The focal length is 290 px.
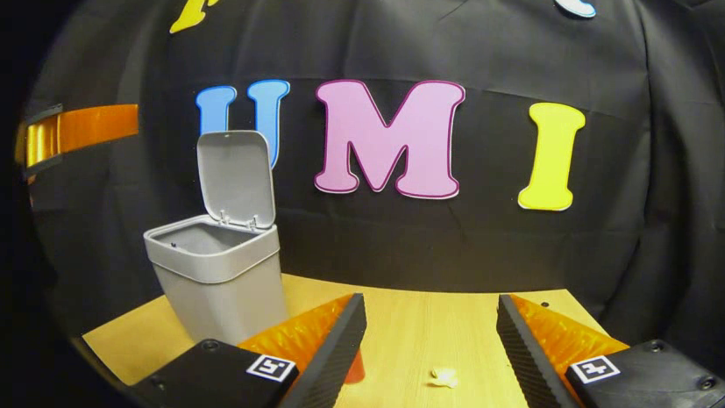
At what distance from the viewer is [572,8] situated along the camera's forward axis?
0.44 meters

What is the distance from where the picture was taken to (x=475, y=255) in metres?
0.66

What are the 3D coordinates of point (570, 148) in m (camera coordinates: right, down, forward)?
(0.498, -0.150, 0.529)

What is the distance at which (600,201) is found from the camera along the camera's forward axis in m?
0.54

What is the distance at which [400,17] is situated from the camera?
0.56 metres

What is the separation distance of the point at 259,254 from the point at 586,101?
82.9 cm

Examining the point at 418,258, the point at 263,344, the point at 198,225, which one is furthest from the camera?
the point at 418,258

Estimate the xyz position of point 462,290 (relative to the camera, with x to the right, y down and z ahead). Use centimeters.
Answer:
(26.7, 28.0, 71.1)

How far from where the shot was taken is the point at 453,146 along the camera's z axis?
1.932 feet

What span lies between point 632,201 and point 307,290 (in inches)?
38.71

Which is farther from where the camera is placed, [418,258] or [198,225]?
[418,258]

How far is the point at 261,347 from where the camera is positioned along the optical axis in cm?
9.6

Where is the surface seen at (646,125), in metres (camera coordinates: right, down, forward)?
(0.805, -0.251, 0.459)

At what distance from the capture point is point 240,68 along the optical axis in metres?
0.68

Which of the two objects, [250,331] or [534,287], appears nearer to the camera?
[250,331]

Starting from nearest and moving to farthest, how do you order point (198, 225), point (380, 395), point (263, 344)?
point (263, 344) < point (380, 395) < point (198, 225)

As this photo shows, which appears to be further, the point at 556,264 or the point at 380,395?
the point at 556,264

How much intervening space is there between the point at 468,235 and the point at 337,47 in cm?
63.4

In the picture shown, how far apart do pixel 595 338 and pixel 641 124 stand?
2.812 feet

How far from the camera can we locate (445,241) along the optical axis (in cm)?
66.5

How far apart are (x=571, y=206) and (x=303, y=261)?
76.0cm

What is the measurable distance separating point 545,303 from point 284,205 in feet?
2.52

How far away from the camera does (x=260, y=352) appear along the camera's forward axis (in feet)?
0.30
